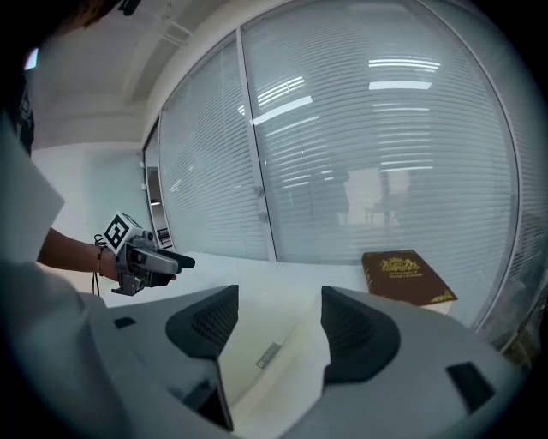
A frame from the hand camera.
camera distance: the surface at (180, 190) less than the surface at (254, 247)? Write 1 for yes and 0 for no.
0

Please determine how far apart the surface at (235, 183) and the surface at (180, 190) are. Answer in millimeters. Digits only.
563

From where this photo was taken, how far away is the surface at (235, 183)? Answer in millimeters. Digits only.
553

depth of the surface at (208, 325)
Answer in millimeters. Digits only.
52

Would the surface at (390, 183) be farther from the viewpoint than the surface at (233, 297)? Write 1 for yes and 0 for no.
1

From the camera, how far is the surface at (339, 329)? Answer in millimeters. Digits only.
60

